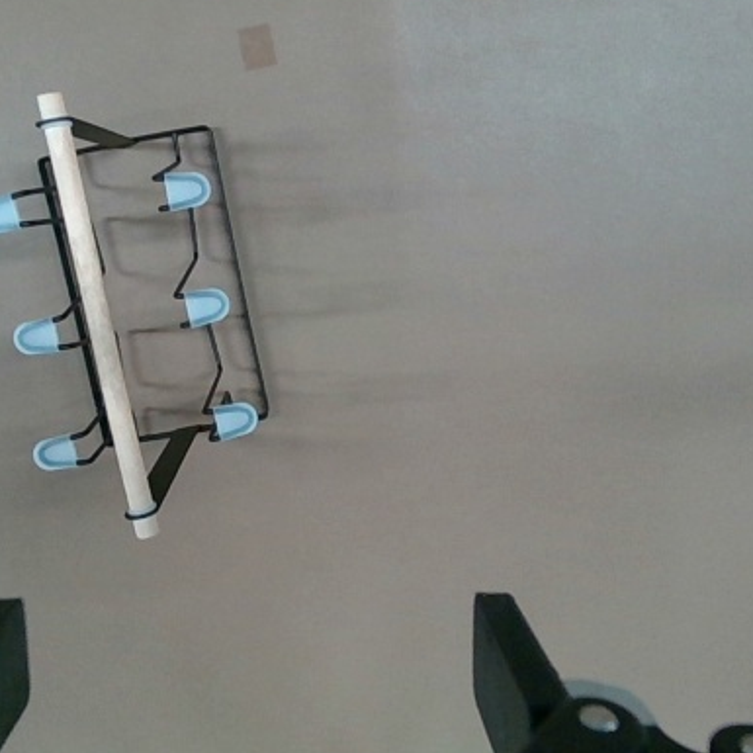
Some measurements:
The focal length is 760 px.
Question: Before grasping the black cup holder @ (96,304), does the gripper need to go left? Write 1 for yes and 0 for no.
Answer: 1

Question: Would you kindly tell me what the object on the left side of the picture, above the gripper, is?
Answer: It is a black wire rack with a pale wooden rod and light blue tips on its hooks.

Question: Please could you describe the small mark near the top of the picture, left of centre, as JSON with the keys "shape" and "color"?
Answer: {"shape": "square", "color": "pinkish brown"}

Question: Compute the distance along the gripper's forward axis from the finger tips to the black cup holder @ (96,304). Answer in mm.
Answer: 247mm

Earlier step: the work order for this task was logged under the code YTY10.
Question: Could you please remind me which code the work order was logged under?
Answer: YTY10

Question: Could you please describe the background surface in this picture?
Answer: It is a plain, mostly bare surface in a greyish-beige tone.

